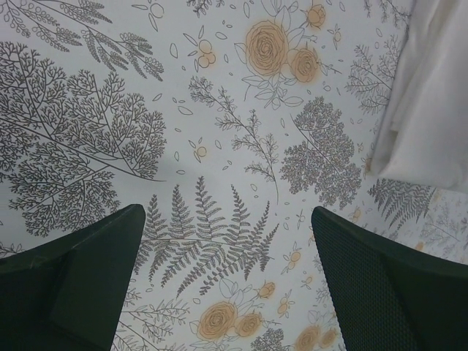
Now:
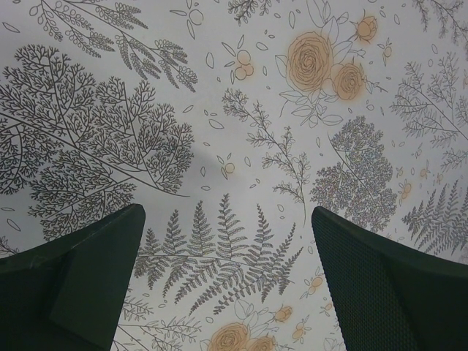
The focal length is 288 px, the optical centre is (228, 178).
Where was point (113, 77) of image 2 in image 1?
[83, 70]
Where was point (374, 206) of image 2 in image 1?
[341, 181]
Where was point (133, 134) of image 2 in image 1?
[107, 124]
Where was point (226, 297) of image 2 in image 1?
[210, 277]
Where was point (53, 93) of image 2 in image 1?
[25, 88]
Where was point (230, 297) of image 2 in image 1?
[214, 277]
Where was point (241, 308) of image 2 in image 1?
[226, 287]
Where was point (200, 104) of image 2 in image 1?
[168, 92]
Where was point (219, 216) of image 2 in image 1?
[196, 199]
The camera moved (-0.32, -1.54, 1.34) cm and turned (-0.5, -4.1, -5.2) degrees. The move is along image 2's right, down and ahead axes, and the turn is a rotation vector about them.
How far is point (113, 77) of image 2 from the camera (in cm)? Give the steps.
In image 1: (83, 70)
Lens distortion: small
Without the rotation = (83, 70) rotated by (0.5, 4.1, 5.2) degrees = (118, 59)
Shift in y = 59 − 77 = -18 px
Pixels from centre = 59 − 178 = -119 px
Depth = (focal length × move down − pixels from centre × move ahead) / shift = (288 × (-1.54) − (-119) × 1.34) / (-18) = (-443.52 − (-159.46)) / (-18) = -284.06 / (-18) = 15.8 cm
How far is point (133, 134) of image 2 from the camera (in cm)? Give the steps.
In image 1: (107, 124)
Lens distortion: small
Without the rotation = (107, 124) rotated by (0.5, 4.1, 5.2) degrees = (136, 113)
Shift in y = 113 − 134 = -21 px
Pixels from centre = 113 − 178 = -65 px
Depth = (focal length × move down − pixels from centre × move ahead) / shift = (288 × (-1.54) − (-65) × 1.34) / (-21) = (-443.52 − (-87.1)) / (-21) = -356.42 / (-21) = 17.0 cm
